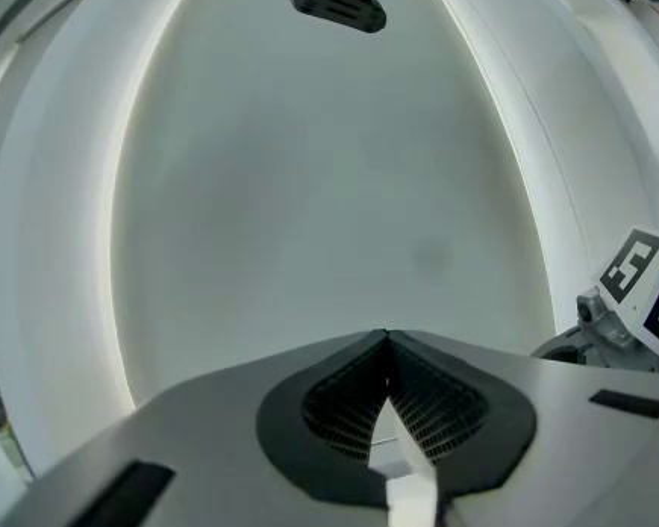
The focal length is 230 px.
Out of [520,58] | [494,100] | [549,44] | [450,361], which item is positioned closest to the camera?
[450,361]

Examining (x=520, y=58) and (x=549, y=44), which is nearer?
(x=549, y=44)

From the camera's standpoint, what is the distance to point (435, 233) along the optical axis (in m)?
0.321

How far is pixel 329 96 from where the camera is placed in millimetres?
330

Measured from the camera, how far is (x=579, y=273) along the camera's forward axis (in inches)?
9.54

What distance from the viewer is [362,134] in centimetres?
32.6

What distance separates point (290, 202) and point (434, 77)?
360 mm

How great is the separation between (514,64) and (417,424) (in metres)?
0.543

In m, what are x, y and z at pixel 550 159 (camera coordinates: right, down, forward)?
(0.363, -0.164, 0.241)

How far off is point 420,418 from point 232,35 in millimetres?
657

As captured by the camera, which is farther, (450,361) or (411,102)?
(411,102)

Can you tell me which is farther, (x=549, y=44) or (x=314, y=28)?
(x=314, y=28)

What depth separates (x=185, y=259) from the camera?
34.6cm

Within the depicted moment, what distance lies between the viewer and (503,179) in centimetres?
30.7

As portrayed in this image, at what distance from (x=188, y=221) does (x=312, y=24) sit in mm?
462

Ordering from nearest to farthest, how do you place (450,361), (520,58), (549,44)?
(450,361)
(549,44)
(520,58)

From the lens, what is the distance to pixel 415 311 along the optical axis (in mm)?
326

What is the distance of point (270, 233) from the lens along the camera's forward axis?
0.339 m

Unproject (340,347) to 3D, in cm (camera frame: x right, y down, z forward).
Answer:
(0.4, 3.5, 9.6)

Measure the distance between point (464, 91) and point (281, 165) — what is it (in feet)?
1.229

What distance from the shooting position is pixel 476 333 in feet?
1.047

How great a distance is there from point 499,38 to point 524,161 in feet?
0.890

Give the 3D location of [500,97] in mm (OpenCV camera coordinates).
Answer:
(326, -324, 291)
